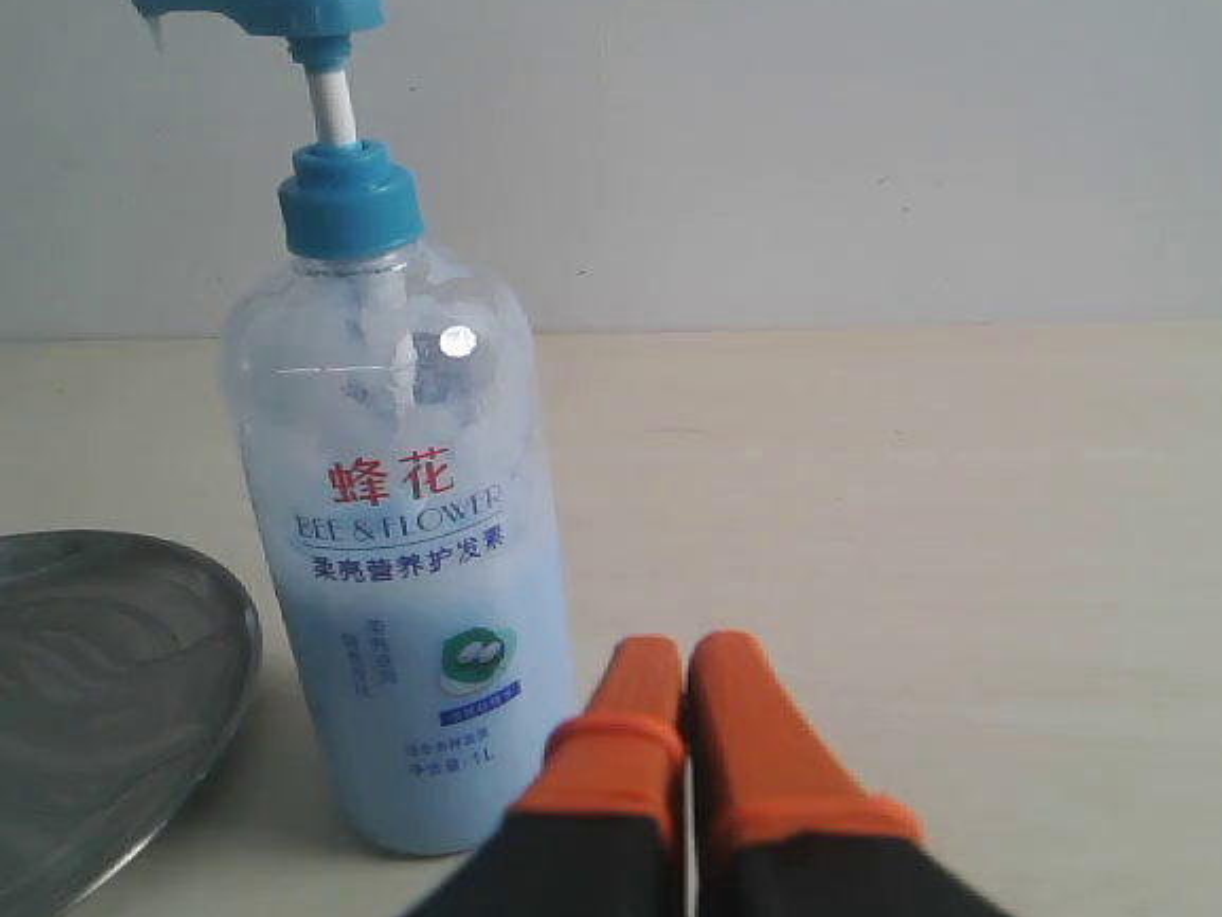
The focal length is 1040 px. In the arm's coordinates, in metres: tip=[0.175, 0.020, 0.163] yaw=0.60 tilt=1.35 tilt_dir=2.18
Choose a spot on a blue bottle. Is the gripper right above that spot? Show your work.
Blue bottle: pixel (403, 568)
Spot straight below the gripper: below the picture
Offset right in the picture ≈ -0.078 m
Offset up in the picture ≈ 0.137 m
Picture right, in the arm's axes = (cos(yaw), sin(yaw)) = (cos(0.60), sin(0.60)) = (0.825, 0.565)
Picture up, in the arm's axes = (-sin(yaw), cos(yaw)) = (-0.565, 0.825)
Move = offset right × picture right + offset up × picture up = -0.078 × (0.825, 0.565) + 0.137 × (-0.565, 0.825) = (-0.142, 0.069) m
New position = tip + move = (0.175, 0.020) + (-0.142, 0.069) = (0.033, 0.089) m
Length of the move = √((-0.142)² + 0.069²) = 0.158 m
Lined up (within 0.02 m)? 0.158 ≥ 0.02, so no
